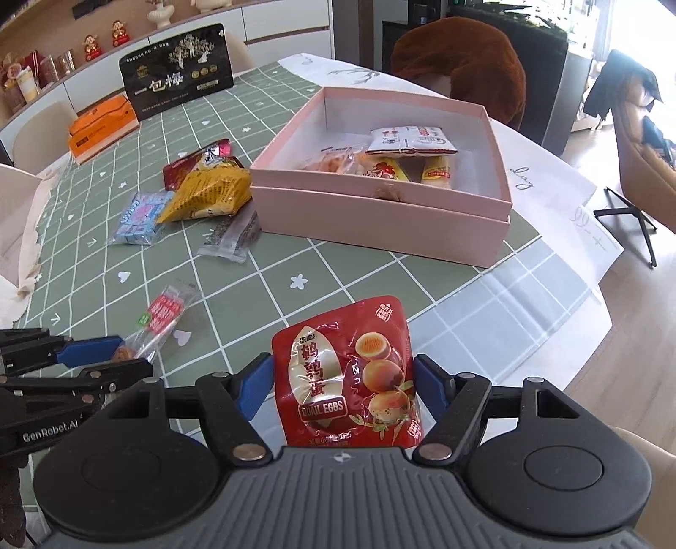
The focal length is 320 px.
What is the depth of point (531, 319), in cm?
20.8
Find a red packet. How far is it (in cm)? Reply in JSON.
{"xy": [194, 163], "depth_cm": 32.5}
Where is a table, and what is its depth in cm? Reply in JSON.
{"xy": [338, 270], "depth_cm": 24.1}
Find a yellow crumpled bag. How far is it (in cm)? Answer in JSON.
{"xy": [207, 194], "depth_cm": 26.5}
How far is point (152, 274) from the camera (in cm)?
24.8
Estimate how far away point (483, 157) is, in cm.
28.1
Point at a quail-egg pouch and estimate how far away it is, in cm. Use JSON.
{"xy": [347, 372], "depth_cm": 12.5}
